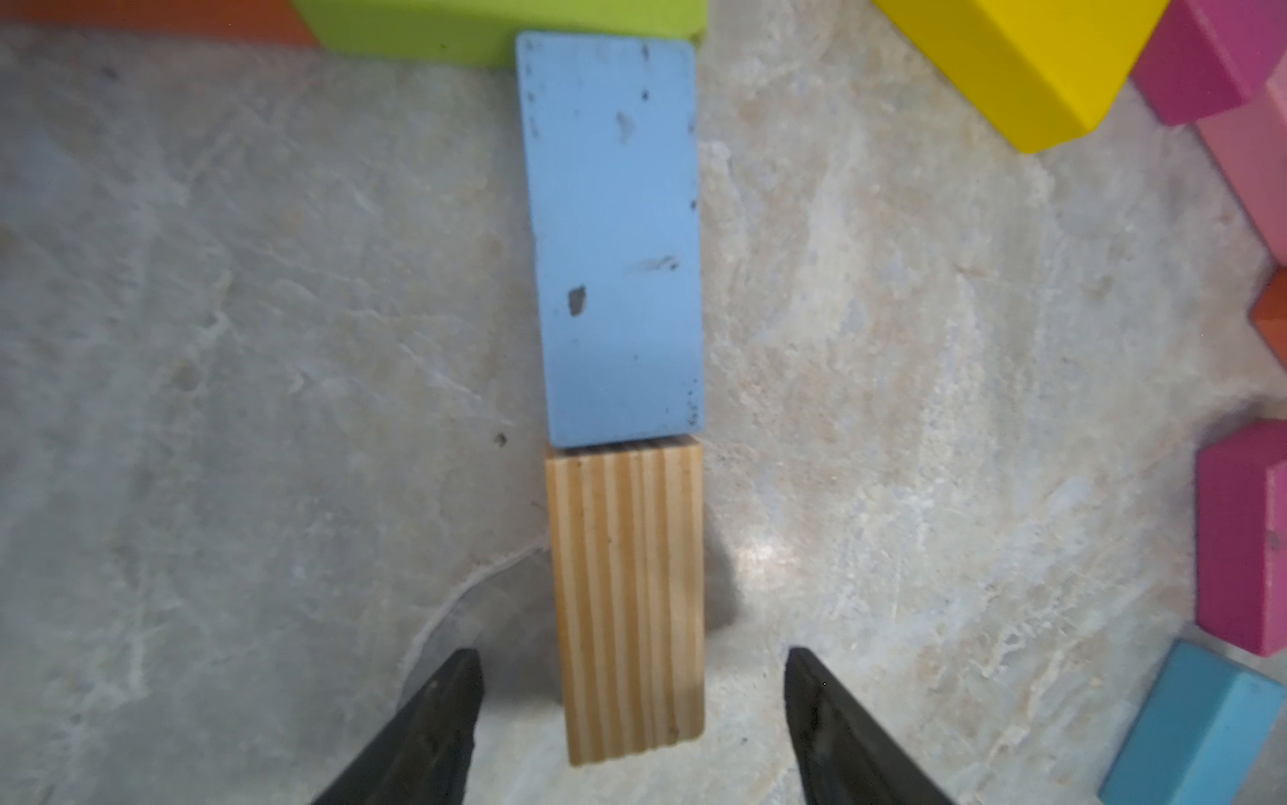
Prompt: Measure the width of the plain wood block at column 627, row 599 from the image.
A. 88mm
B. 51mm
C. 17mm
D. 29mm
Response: D.

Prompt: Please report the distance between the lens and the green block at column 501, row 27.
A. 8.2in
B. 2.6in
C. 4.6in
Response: B.

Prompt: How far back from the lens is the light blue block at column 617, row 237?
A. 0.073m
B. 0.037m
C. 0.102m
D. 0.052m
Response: A.

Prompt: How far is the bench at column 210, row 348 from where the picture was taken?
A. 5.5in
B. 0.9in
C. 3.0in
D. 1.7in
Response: C.

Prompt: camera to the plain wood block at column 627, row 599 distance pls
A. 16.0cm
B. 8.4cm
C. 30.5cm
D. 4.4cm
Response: B.

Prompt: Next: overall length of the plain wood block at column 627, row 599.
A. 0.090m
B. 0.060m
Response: B.

